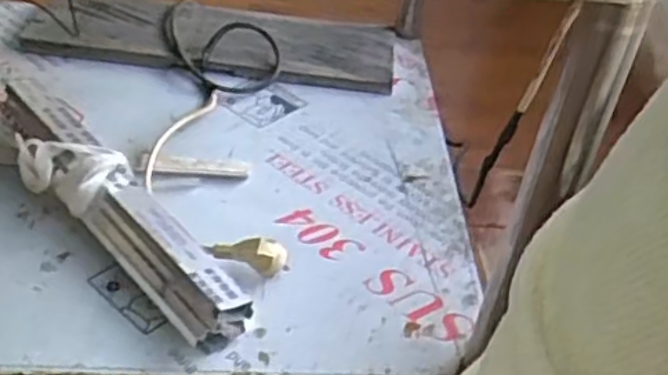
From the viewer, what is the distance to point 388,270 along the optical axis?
2.783 ft

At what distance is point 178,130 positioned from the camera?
1003 millimetres

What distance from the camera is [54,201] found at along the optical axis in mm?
874

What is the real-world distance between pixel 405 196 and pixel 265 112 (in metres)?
0.236

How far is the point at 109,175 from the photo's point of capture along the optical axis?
848mm

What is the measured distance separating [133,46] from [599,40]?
2.564 ft

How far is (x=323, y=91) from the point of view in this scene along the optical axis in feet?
3.656

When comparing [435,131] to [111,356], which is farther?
[435,131]

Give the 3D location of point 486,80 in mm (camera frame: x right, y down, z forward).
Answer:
(298, -209, 1570)

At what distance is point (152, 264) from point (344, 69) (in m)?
0.481

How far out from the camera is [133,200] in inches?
32.77

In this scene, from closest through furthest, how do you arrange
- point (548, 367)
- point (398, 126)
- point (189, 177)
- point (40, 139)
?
point (548, 367), point (40, 139), point (189, 177), point (398, 126)

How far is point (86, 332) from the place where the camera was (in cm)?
74.6

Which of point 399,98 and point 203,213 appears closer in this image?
point 203,213

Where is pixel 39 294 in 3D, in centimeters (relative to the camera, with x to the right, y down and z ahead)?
(-28.6, 10.4, 77.6)

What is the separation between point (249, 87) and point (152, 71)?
0.450 feet

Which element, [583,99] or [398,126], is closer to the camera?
[583,99]

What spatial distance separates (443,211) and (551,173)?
362mm

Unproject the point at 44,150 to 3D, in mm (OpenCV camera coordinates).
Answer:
(-304, -38, 839)

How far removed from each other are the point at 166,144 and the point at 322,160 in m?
0.190

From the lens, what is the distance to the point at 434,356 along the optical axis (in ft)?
2.513

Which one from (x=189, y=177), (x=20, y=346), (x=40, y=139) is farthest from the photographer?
(x=189, y=177)

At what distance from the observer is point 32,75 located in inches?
43.17
